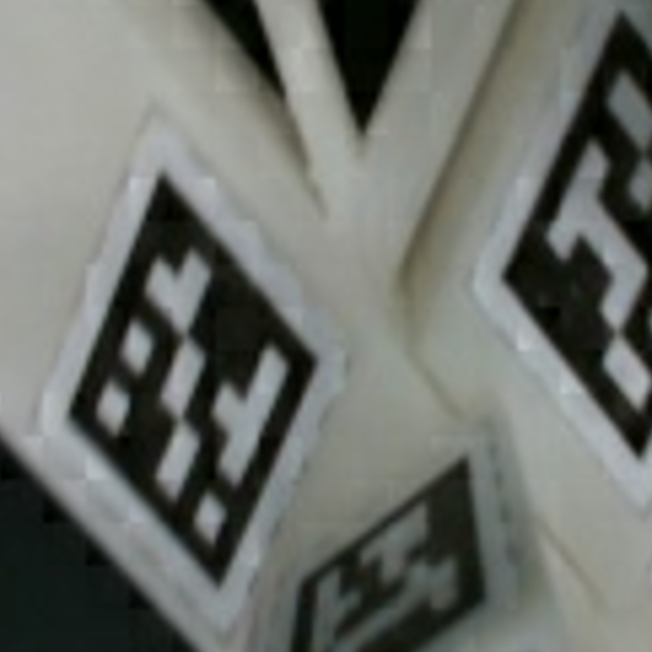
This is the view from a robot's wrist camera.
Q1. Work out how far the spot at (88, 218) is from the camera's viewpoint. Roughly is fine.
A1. 9 centimetres

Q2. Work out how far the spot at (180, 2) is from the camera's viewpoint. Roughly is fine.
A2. 11 centimetres

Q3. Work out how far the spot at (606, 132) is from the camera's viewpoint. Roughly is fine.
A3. 9 centimetres

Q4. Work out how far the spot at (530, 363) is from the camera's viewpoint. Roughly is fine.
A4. 9 centimetres

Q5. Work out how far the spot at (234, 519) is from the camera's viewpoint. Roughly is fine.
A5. 10 centimetres

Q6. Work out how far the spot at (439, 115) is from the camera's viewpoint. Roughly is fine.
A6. 10 centimetres

